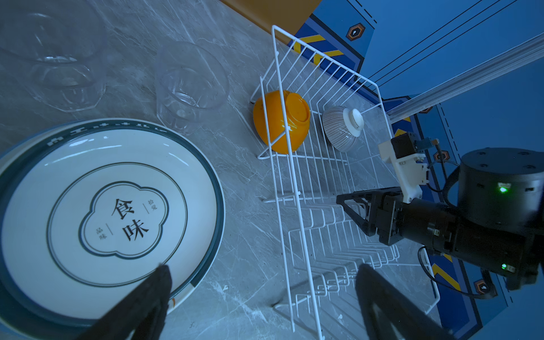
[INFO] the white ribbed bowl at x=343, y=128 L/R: Right
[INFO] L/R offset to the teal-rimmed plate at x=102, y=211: Left 0.162 meters
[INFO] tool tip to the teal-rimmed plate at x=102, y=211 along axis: 0.093 meters
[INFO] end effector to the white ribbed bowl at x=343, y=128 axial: 0.369 meters
